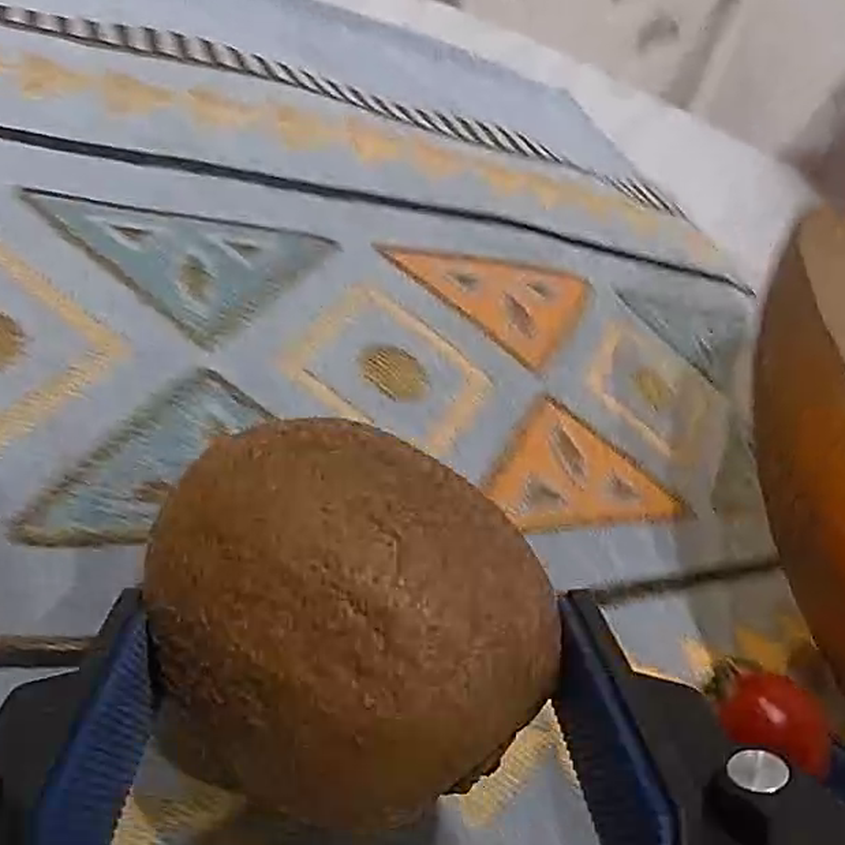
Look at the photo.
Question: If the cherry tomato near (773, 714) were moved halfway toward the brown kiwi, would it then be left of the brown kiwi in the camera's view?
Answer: No.

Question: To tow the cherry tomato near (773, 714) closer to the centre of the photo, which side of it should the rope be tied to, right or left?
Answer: Left.

